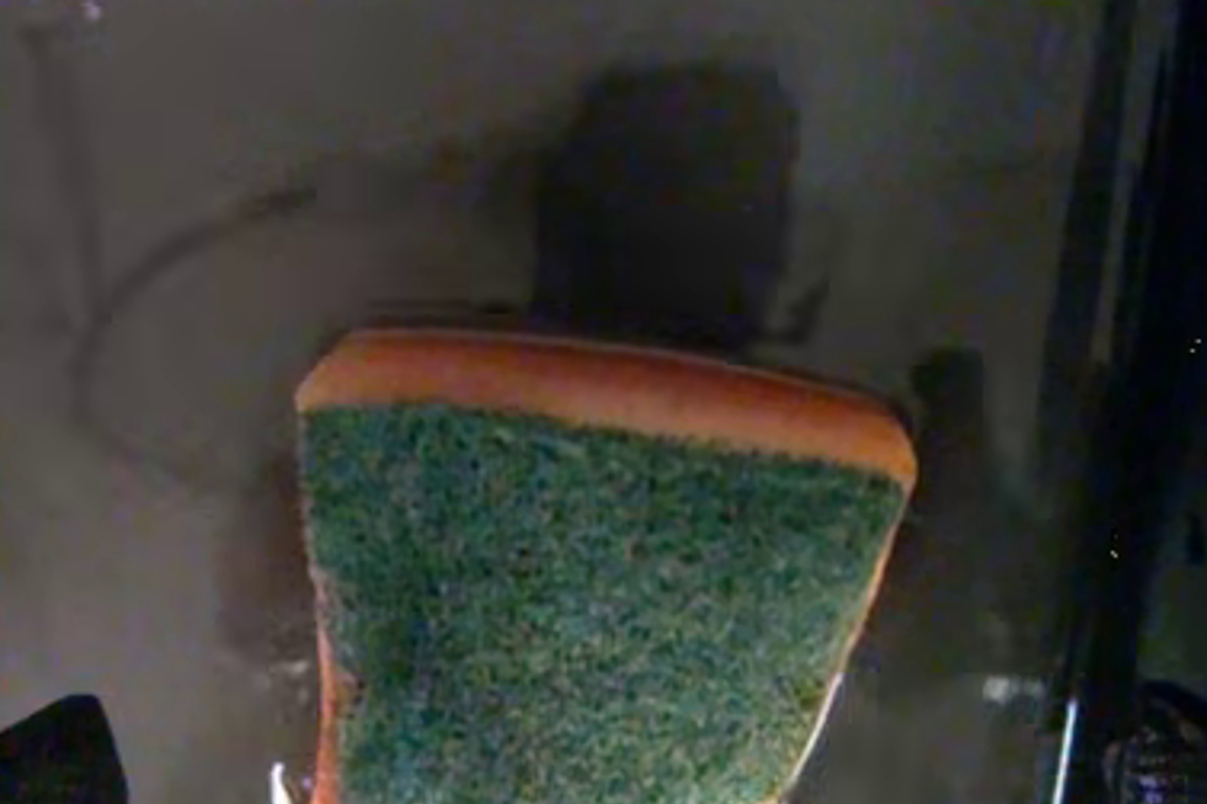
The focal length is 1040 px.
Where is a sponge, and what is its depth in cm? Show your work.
Pixel: (600, 510)
Opposite edges: (322, 640), (844, 659)
Size in the image = √((844 - 322)² + (659 - 640)²) = 522 px
Physical size ≈ 4.8 cm
Depth = focal length × physical size / size in the image = 1040 × 4.8 / 522 = 9.6 cm
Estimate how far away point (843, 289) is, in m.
0.11
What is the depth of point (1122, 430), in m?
0.11
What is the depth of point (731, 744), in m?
0.09
